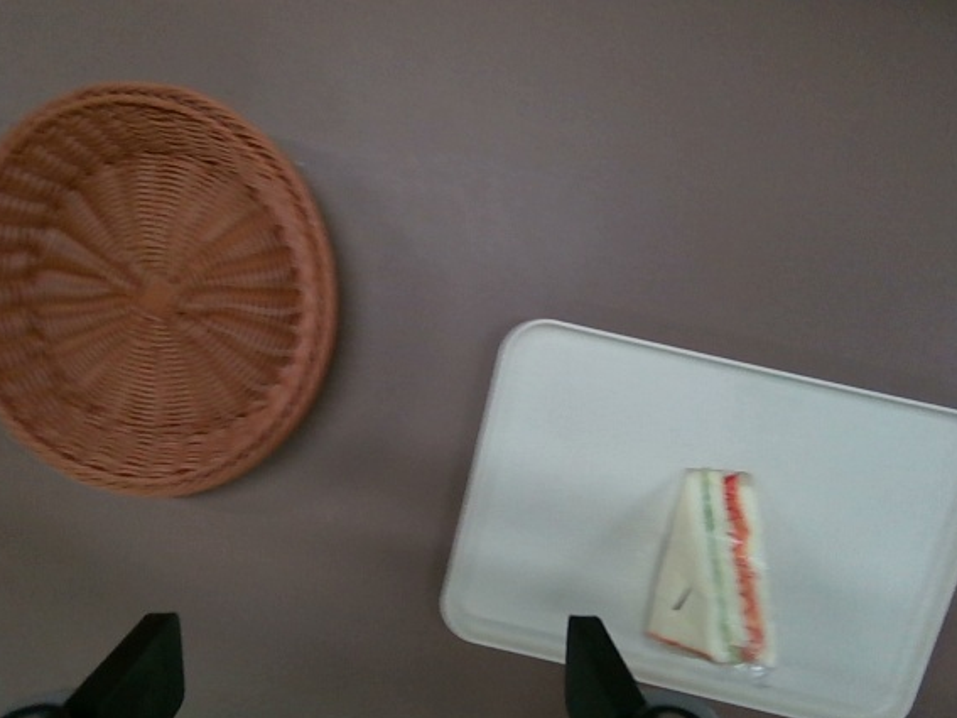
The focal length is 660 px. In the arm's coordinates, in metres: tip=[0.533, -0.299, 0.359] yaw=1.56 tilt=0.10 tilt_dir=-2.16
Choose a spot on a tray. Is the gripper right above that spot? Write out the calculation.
Tray: at (559, 436)
Going straight down, the gripper lands at: (448, 428)
Error right in the image ~ 0.086 m
Error up in the image ~ -0.007 m
Image right, in the arm's axes = (cos(yaw), sin(yaw)) = (cos(1.56), sin(1.56)) = (0.011, 1.000)
Image up, in the arm's axes = (-sin(yaw), cos(yaw)) = (-1.000, 0.011)
Move = error right * image right + error up * image up = 0.086 * (0.011, 1.000) + (-0.007) * (-1.000, 0.011) = (0.008, 0.086) m
Goal = tip + move = (0.533, -0.299) + (0.008, 0.086) = (0.541, -0.213) m
Distance to move = sqrt(0.008**2 + 0.086**2) = 0.086 m
Lined up (within 0.02 m)? 0.086 >= 0.02, so no
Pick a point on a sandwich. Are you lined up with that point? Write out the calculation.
Sandwich: at (711, 566)
Going straight down, the gripper lands at: (448, 428)
Error right in the image ~ 0.184 m
Error up in the image ~ -0.089 m
Image right, in the arm's axes = (cos(yaw), sin(yaw)) = (cos(1.56), sin(1.56)) = (0.011, 1.000)
Image up, in the arm's axes = (-sin(yaw), cos(yaw)) = (-1.000, 0.011)
Move = error right * image right + error up * image up = 0.184 * (0.011, 1.000) + (-0.089) * (-1.000, 0.011) = (0.091, 0.183) m
Goal = tip + move = (0.533, -0.299) + (0.091, 0.183) = (0.624, -0.116) m
Distance to move = sqrt(0.091**2 + 0.183**2) = 0.204 m
Lined up (within 0.02 m)? 0.204 >= 0.02, so no
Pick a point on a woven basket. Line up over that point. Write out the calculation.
Woven basket: at (145, 311)
Going straight down, the gripper lands at: (448, 428)
Error right in the image ~ -0.235 m
Error up in the image ~ 0.094 m
Image right, in the arm's axes = (cos(yaw), sin(yaw)) = (cos(1.56), sin(1.56)) = (0.011, 1.000)
Image up, in the arm's axes = (-sin(yaw), cos(yaw)) = (-1.000, 0.011)
Move = error right * image right + error up * image up = -0.235 * (0.011, 1.000) + 0.094 * (-1.000, 0.011) = (-0.097, -0.234) m
Goal = tip + move = (0.533, -0.299) + (-0.097, -0.234) = (0.436, -0.533) m
Distance to move = sqrt((-0.097)**2 + (-0.234)**2) = 0.253 m
Already lined up (within 0.02 m)? 0.253 >= 0.02, so no
